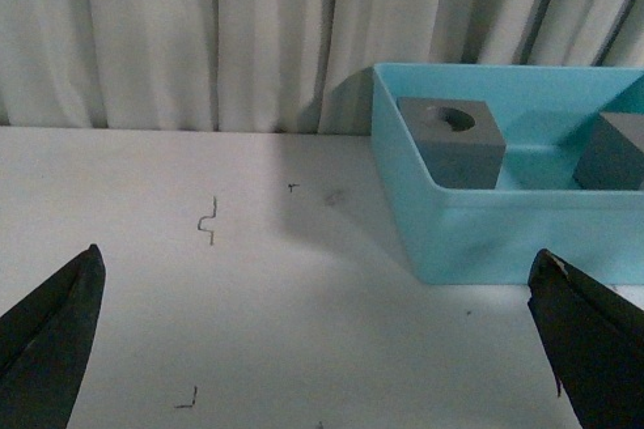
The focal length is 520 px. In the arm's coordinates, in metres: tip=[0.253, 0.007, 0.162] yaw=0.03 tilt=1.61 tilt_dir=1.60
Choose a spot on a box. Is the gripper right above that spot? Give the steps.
Box: at (495, 242)
Where the gripper would land: below the image
Offset right in the image ≈ 0.182 m
Offset up in the image ≈ 0.238 m
Image right, in the arm's axes = (cos(yaw), sin(yaw)) = (cos(0.03), sin(0.03)) = (1.000, 0.030)
Image up, in the arm's axes = (-sin(yaw), cos(yaw)) = (-0.030, 1.000)
Move = offset right × image right + offset up × image up = 0.182 × (1.000, 0.030) + 0.238 × (-0.030, 1.000) = (0.175, 0.243) m
New position = tip + move = (0.253, 0.007) + (0.175, 0.243) = (0.428, 0.250) m
Length of the move = √(0.175² + 0.243²) = 0.299 m
Lined up (within 0.02 m)? 0.299 ≥ 0.02, so no
